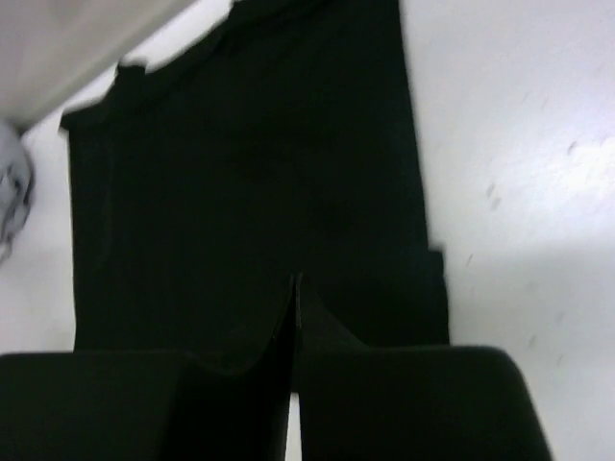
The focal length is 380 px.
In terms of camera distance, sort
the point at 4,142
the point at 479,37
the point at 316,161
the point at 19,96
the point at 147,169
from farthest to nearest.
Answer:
the point at 4,142
the point at 19,96
the point at 147,169
the point at 316,161
the point at 479,37

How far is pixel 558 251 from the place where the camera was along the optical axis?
20.1cm

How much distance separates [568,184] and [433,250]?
0.260ft

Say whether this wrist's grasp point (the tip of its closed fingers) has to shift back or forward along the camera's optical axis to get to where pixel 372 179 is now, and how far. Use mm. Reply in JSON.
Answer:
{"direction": "forward", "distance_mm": 106}

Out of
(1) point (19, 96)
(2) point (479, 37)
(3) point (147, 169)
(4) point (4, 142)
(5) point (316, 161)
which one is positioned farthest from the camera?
(4) point (4, 142)

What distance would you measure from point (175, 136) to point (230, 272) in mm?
144

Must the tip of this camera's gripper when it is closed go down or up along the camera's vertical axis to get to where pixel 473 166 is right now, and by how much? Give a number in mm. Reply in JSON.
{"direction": "up", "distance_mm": 59}

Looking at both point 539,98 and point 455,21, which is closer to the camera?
point 539,98

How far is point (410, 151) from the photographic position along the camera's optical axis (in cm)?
24.3

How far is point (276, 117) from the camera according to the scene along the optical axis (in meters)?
0.30

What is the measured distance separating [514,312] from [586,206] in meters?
0.07

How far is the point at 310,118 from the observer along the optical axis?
28.1cm

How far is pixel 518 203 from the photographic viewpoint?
212mm

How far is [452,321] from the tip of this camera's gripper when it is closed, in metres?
0.13

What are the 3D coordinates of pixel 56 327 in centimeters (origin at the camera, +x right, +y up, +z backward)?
(-32.6, -12.0, -48.2)

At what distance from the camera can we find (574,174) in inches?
7.80

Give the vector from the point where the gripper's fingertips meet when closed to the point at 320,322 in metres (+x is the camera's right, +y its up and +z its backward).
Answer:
(0.008, -0.003, 0.053)

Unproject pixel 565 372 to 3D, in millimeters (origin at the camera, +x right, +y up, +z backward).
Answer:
(137, -74, -200)

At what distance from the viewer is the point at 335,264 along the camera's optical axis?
26.8 cm

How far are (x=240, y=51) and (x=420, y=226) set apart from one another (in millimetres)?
211

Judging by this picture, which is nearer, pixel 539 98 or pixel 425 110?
pixel 539 98

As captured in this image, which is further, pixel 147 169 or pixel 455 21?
pixel 147 169

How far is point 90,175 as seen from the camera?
1.439 feet

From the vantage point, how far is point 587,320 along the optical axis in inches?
7.67

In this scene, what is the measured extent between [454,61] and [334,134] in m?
0.09

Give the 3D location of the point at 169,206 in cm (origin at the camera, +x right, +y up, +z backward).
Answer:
(-13.4, 2.6, -36.2)

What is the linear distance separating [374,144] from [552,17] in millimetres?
118
